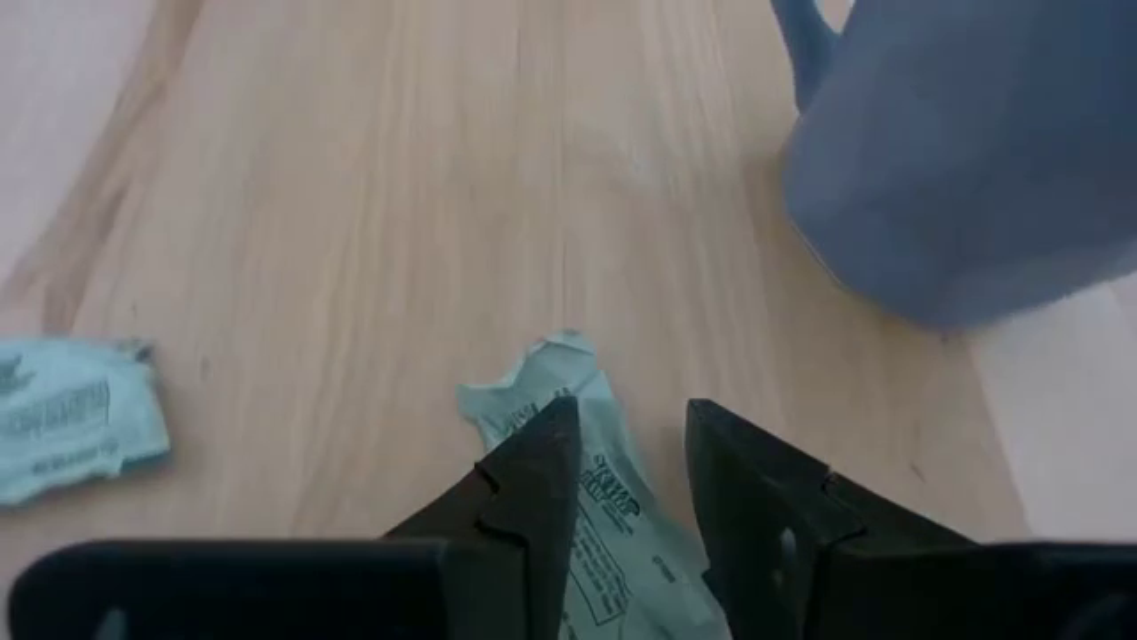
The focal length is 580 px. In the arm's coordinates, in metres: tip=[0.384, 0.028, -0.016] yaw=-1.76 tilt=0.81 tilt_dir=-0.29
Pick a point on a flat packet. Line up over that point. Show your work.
Flat packet: at (622, 507)
Where the gripper would land: (627, 422)
Offset right in the picture ≈ -0.002 m
Offset up in the picture ≈ -0.017 m
Picture right, in the arm's axes = (cos(yaw), sin(yaw)) = (cos(-1.76), sin(-1.76)) = (-0.188, -0.982)
Picture up, in the arm's axes = (-sin(yaw), cos(yaw)) = (0.982, -0.188)
Move = offset right · picture right + offset up · picture up = -0.002 · (-0.188, -0.982) + (-0.017) · (0.982, -0.188) = (-0.016, 0.005) m
Target = tip + move = (0.384, 0.028) + (-0.016, 0.005) = (0.368, 0.033) m
Distance to move = √((-0.016)² + 0.005²) = 0.017 m
Lined up before moving (within 0.02 m)? 0.017 < 0.02, so yes
